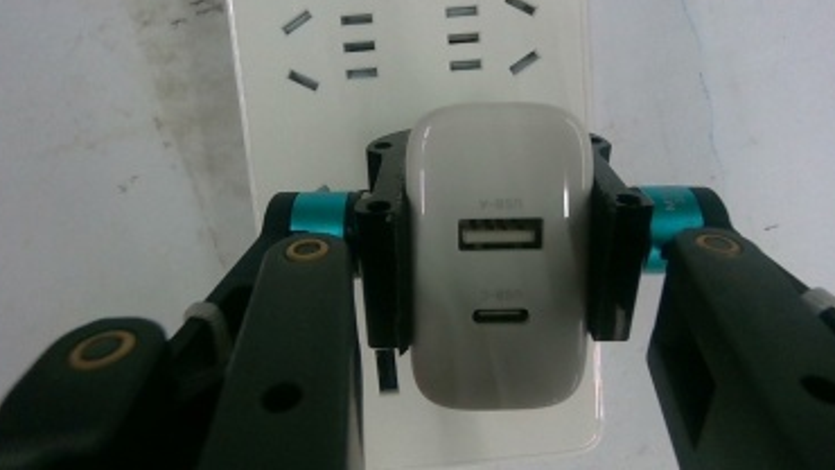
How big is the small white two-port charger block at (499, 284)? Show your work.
Physical size: about 5.9 cm
Edge pixels: (499, 105), (499, 407)
Size in pixels = 407 - 105 = 302 px
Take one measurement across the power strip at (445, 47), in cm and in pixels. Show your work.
Physical size: about 8.0 cm
Edge pixels: (238, 71), (586, 32)
Size in pixels = sqrt((586 - 238)^2 + (71 - 32)^2) = 350 px
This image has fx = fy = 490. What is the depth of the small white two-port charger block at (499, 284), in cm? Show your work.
Distance = focal length * physical size / size in pixels = 490 * 5.9 / 302 = 9.6 cm
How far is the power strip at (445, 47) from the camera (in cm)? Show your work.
Distance = focal length * physical size / size in pixels = 490 * 8.0 / 350 = 11.2 cm
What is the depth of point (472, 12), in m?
0.11
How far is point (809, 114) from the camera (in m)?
0.15
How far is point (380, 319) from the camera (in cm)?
9.1
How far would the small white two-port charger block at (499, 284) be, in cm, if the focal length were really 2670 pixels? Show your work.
Distance = focal length * physical size / size in pixels = 2670 * 5.9 / 302 = 52.2 cm
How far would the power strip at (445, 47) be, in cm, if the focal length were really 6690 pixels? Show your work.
Distance = focal length * physical size / size in pixels = 6690 * 8.0 / 350 = 152.9 cm
